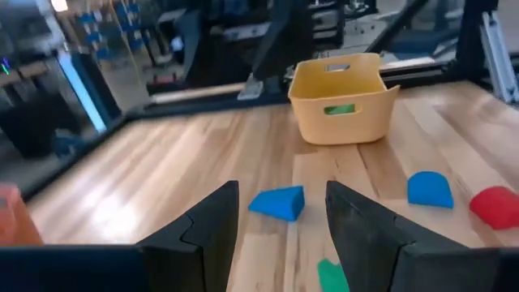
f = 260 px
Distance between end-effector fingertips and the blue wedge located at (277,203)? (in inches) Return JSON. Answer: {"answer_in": 6.6}
